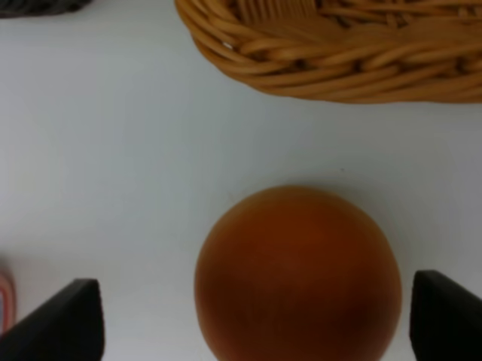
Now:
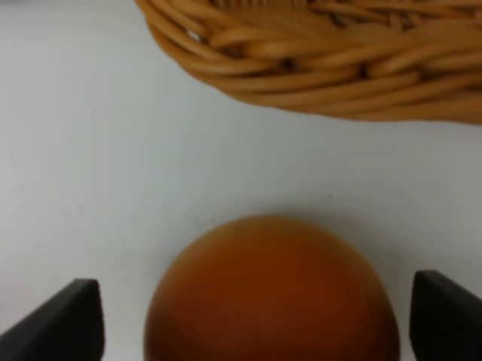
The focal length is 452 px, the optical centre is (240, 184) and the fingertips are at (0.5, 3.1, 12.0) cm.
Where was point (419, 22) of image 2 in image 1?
[412, 20]
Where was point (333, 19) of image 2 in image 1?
[339, 20]
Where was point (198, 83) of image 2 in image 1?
[231, 81]
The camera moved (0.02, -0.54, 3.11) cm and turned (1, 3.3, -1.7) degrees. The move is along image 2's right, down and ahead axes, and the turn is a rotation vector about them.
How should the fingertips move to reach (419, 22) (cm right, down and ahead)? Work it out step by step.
Match in image 1: (412, 20)
Lens distortion: small
Without the rotation = (412, 20) rotated by (-1, -3.3, 1.7) degrees = (386, 37)
Parallax in x = 386 − 419 = -33 px
Pixels from centre = 386 − 240 = 146 px
Depth = (focal length × move right − pixels from centre × move ahead) / parallax = (452 × 0.02 − 146 × 3.11) / (-33) = (9.04 − 454.06) / (-33) = -445.02 / (-33) = 13.5 cm
Right of the camera = (x − centre x) × depth / focal length = (419 − 240) × 13.5 / 452 = 5.3 cm
Down from the camera = (y − centre y) × depth / focal length = (22 − 184) × 13.5 / 452 = -4.8 cm
From the fingertips = (right, down, depth) − fingertips = (5.3, -4.8, 13.5) − (0.5, 3.1, 12.0) = (4.8, -7.9, 1.5) cm
If I closed now, would that point be between the fingertips? no
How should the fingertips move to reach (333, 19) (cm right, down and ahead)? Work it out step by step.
Match in image 1: (339, 20)
Lens distortion: small
Without the rotation = (339, 20) rotated by (-1, -3.3, 1.7) degrees = (316, 33)
Parallax in x = 316 − 333 = -17 px
Pixels from centre = 316 − 240 = 76 px
Depth = (focal length × move right − pixels from centre × move ahead) / parallax = (452 × 0.02 − 76 × 3.11) / (-17) = (9.04 − 236.36) / (-17) = -227.32 / (-17) = 13.4 cm
Right of the camera = (x − centre x) × depth / focal length = (333 − 240) × 13.4 / 452 = 2.8 cm
Down from the camera = (y − centre y) × depth / focal length = (19 − 184) × 13.4 / 452 = -4.9 cm
From the fingertips = (right, down, depth) − fingertips = (2.8, -4.9, 13.4) − (0.5, 3.1, 12.0) = (2.3, -8.0, 1.4) cm
If I closed now, would that point be between the fingertips? no
